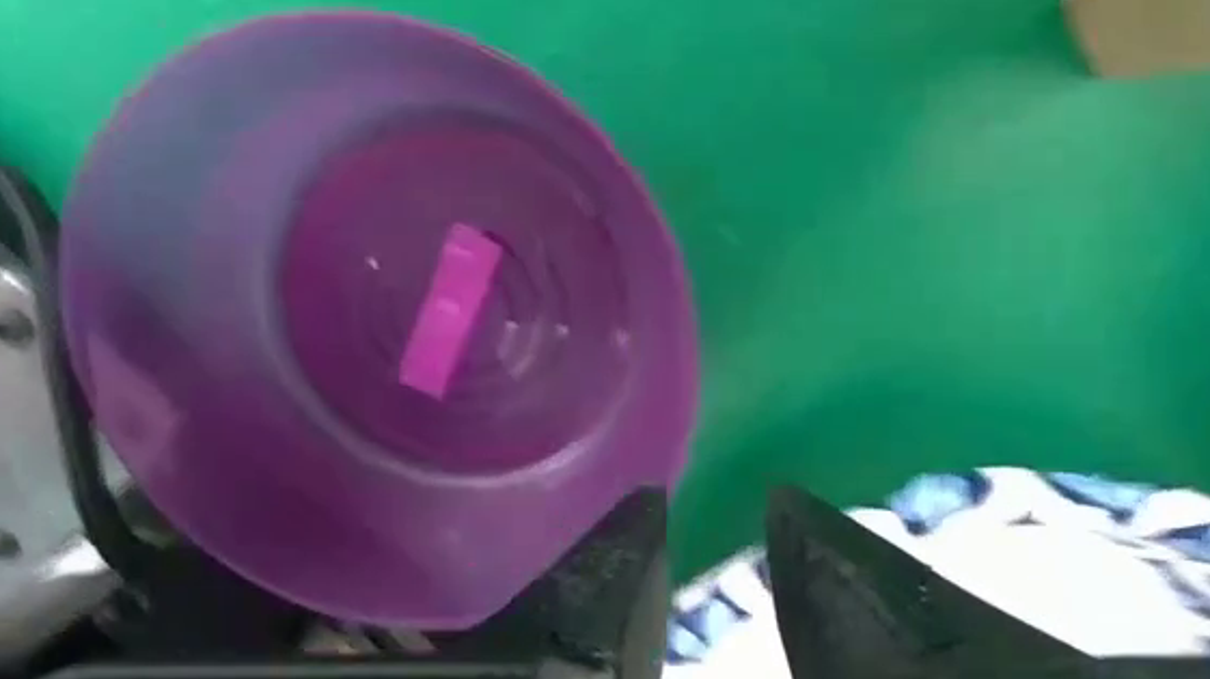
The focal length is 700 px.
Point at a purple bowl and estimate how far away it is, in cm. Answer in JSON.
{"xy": [382, 328], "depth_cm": 16.8}
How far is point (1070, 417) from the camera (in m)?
0.173
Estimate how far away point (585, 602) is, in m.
0.067
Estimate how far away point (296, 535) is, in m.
0.157
